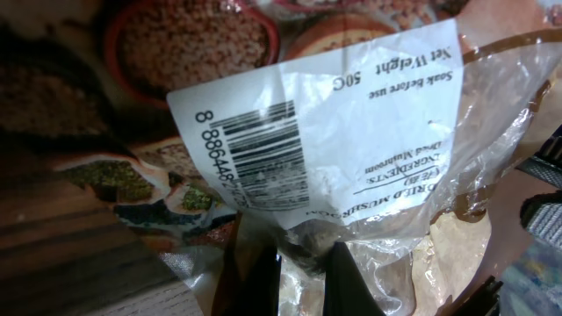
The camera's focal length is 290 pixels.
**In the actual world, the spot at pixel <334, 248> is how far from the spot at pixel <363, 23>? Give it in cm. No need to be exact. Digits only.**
6

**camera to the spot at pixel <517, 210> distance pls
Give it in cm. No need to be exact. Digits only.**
35

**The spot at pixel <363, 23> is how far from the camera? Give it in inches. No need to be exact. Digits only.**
2

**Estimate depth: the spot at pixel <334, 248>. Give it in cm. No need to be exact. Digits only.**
8

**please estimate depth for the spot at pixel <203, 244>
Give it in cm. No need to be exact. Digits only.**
7

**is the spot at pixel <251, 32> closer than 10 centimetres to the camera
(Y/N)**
Y.

